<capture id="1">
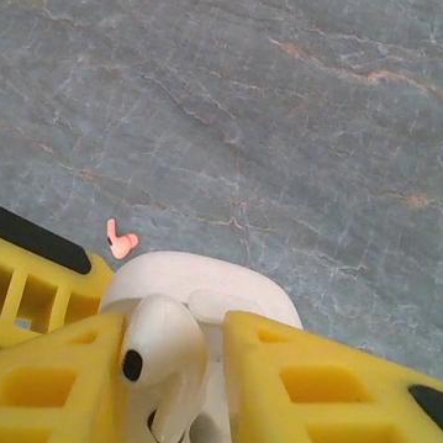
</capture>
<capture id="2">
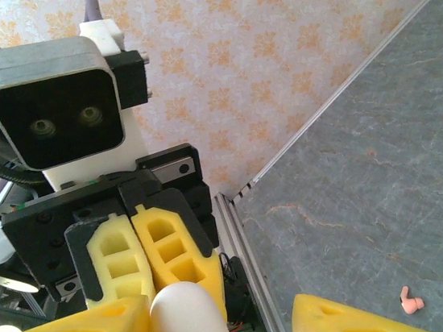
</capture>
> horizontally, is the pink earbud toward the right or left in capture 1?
Left
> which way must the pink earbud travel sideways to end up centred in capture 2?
Left
